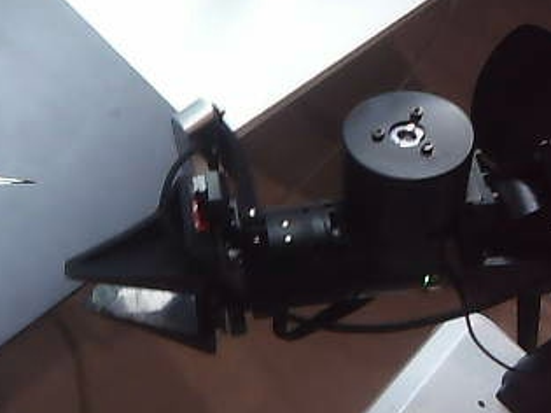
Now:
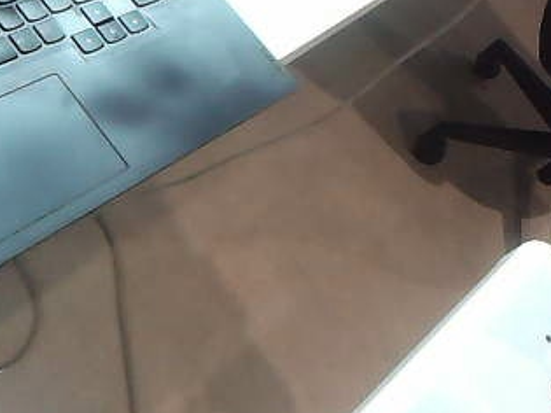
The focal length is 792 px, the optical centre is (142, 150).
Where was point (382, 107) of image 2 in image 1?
[331, 193]
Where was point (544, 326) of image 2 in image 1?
[476, 392]
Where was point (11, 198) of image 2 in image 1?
out of view
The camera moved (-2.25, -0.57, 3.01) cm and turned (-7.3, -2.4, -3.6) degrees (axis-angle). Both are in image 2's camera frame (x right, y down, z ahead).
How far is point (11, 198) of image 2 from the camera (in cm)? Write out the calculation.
In image 1: out of view, so can't triangulate
Estimated depth ≈ 43.0 cm
